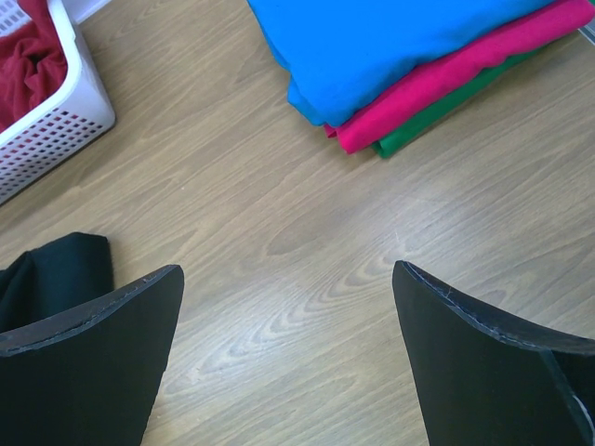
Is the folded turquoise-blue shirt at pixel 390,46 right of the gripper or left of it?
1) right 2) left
1
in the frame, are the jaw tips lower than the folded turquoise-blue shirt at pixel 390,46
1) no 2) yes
2
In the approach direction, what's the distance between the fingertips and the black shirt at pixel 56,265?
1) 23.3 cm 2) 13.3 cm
2
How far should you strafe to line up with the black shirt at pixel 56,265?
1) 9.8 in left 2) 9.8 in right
1
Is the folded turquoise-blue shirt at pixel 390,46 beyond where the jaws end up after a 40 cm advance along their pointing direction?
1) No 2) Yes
1
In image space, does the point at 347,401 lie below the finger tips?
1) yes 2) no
1
